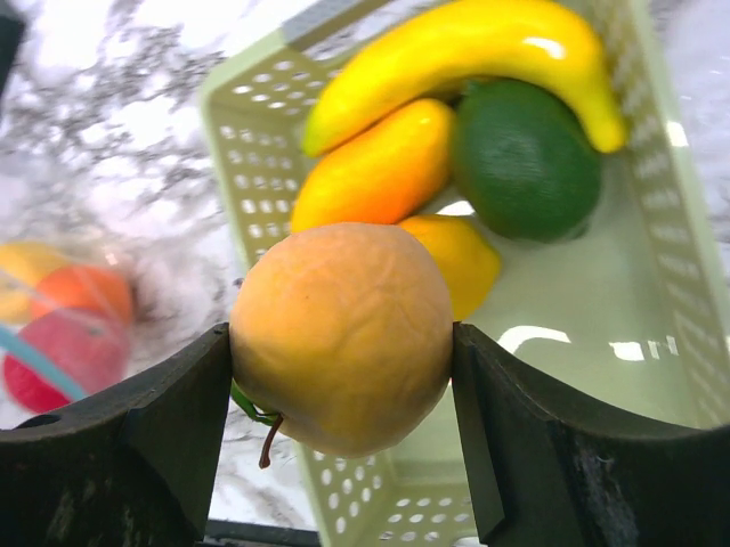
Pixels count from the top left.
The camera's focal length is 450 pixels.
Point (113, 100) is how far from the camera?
389 millimeters
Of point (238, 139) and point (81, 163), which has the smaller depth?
Point (238, 139)
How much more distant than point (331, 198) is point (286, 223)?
42 millimeters
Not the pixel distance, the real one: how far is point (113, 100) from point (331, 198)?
276 millimeters
